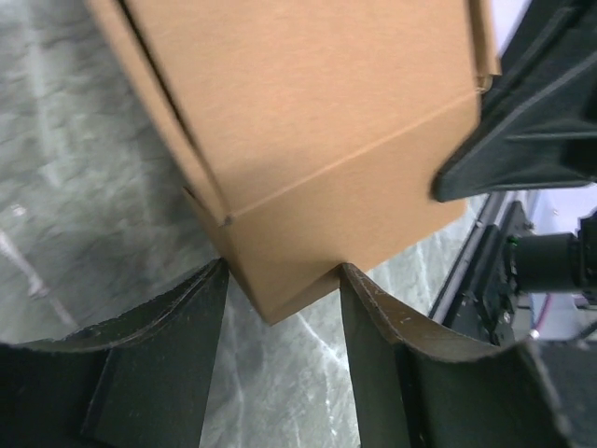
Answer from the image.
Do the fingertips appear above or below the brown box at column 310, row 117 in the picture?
Below.
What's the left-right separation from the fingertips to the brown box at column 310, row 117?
Right 1.0 centimetres.
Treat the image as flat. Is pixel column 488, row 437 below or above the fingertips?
Below.
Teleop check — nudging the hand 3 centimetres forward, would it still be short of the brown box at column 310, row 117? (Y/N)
N.
